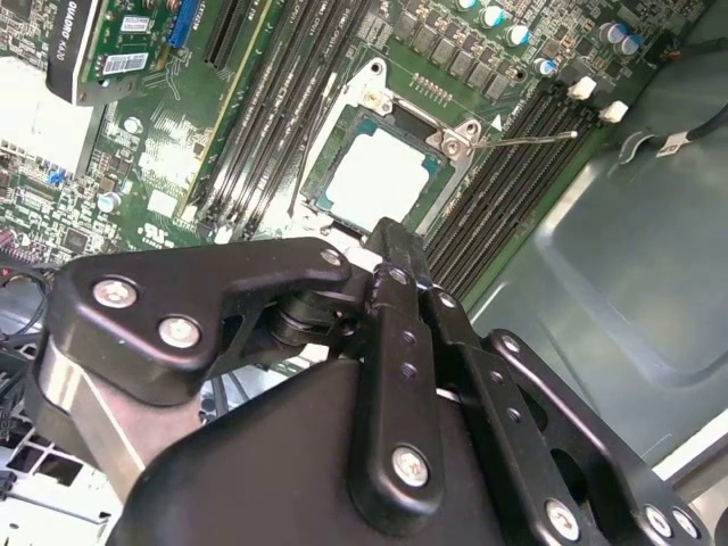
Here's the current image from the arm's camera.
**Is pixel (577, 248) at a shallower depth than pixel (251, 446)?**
no

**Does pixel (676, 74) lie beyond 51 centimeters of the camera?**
no

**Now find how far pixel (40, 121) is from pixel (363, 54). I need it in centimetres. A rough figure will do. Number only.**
16

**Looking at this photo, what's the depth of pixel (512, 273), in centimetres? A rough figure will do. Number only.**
26

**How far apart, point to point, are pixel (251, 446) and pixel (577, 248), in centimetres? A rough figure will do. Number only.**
21

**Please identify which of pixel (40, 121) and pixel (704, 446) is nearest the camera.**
pixel (704, 446)

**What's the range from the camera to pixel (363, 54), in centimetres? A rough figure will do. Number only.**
21

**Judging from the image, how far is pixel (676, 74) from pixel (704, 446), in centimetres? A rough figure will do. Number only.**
17

